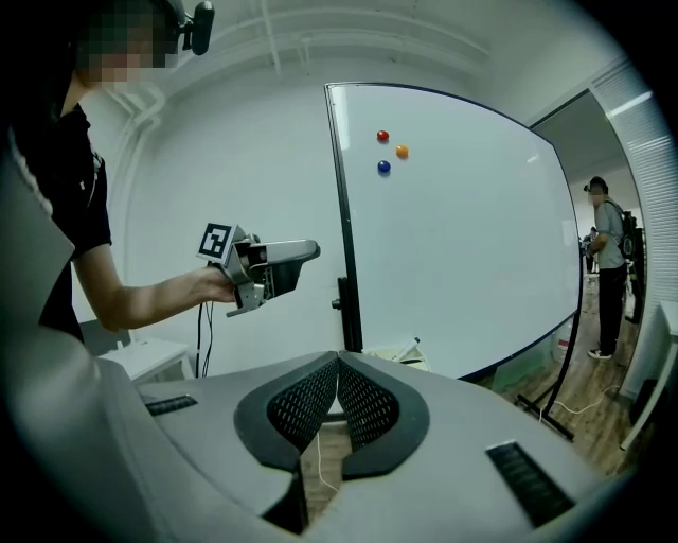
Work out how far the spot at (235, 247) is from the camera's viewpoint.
Around 8.6 inches.
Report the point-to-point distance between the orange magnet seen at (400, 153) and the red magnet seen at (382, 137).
Around 2.3 inches.
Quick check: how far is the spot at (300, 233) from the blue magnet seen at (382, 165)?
Around 27.1 inches.
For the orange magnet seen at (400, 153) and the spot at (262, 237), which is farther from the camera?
The spot at (262, 237).
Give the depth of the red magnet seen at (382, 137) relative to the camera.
Around 12.1 inches.
